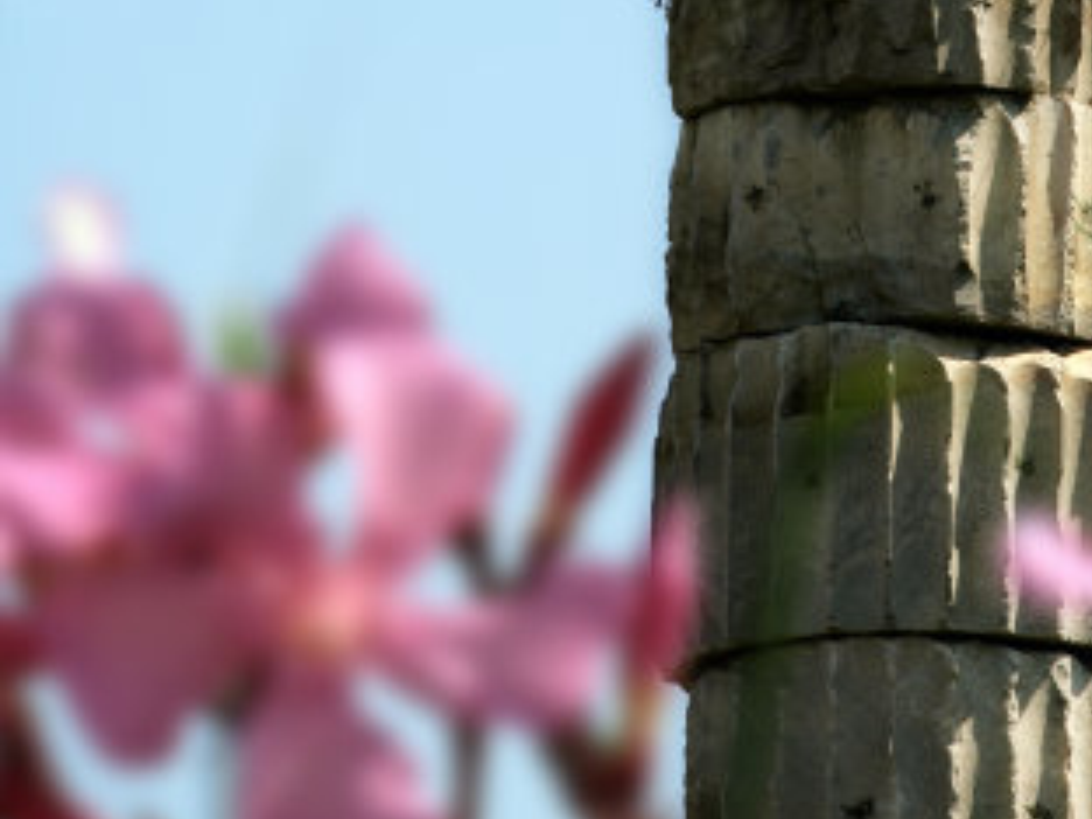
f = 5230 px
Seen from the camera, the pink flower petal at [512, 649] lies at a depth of 0.44 m.
